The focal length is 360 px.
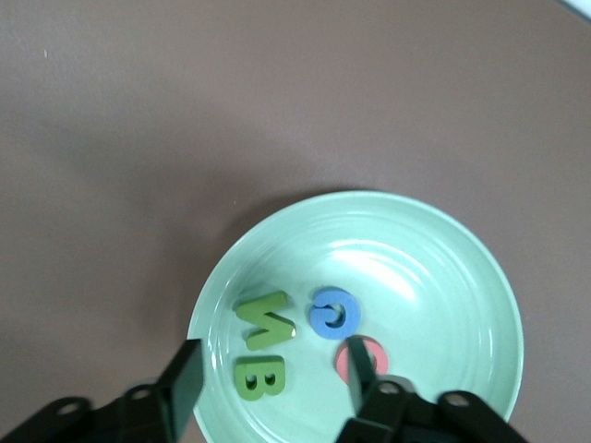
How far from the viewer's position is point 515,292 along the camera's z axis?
230 millimetres

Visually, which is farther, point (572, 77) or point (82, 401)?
point (572, 77)

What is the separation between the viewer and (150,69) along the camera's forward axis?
0.690ft

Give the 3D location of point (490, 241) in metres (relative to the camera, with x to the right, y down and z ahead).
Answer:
(0.123, 0.012, 0.227)

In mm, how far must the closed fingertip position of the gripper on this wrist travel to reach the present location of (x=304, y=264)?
65

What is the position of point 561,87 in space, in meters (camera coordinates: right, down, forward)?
(0.166, -0.085, 0.222)

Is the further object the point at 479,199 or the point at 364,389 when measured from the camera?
the point at 479,199

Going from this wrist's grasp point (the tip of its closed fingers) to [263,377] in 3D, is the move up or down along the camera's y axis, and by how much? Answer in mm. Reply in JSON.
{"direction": "down", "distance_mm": 34}

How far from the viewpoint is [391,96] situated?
0.218 meters

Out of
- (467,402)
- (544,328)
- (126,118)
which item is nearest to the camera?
(467,402)

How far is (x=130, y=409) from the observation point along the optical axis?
10.4cm

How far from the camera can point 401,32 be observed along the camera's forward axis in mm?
215

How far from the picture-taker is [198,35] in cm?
21.0

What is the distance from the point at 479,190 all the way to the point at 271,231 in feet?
0.441

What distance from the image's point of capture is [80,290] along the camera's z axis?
8.57 inches

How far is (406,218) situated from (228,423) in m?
0.162

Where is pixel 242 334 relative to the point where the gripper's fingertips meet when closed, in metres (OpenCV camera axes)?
(-0.023, 0.009, 0.055)

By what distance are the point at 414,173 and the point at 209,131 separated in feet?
0.420

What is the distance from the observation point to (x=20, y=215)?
8.38 inches

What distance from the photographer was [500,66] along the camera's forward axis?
219mm

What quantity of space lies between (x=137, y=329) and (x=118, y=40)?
0.174 metres

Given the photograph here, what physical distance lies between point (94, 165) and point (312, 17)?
0.158m

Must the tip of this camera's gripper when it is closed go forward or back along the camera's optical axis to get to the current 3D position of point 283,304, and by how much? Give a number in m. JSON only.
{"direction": "forward", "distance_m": 0.051}

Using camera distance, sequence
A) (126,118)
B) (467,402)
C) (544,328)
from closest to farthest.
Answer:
(467,402)
(126,118)
(544,328)

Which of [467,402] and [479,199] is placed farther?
[479,199]

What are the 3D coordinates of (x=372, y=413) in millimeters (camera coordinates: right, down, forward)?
(21, 53, 99)

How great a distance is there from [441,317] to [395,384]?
124mm
